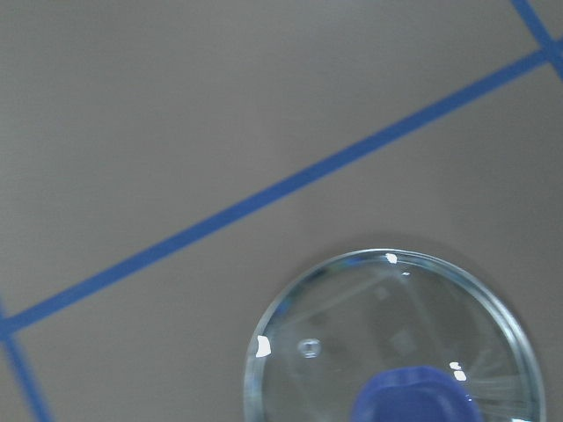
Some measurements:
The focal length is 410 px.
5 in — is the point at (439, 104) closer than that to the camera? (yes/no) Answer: no
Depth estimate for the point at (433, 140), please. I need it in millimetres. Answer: about 265 mm
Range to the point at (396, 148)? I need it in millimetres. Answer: about 265 mm
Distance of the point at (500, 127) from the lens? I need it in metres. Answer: about 0.264 m
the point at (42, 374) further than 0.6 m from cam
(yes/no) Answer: no
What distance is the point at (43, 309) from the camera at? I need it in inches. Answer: about 10.3 in
